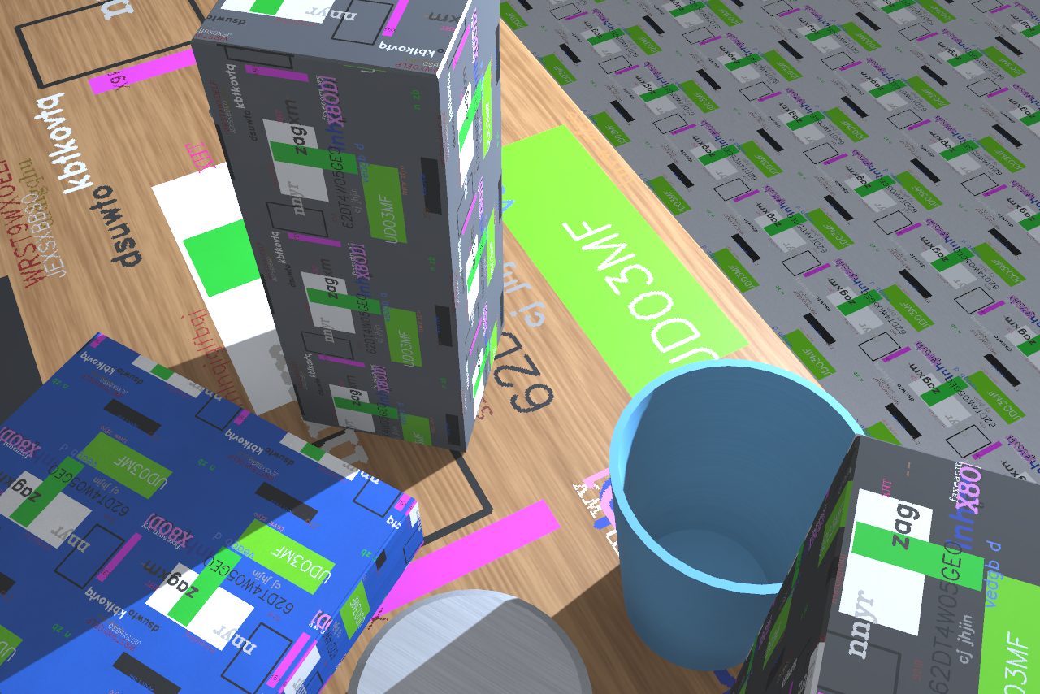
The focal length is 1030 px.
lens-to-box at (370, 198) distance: 33 centimeters.
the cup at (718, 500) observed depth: 41 centimeters.
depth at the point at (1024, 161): 183 centimeters.
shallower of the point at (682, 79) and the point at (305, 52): The point at (305, 52).
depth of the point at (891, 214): 175 centimeters.
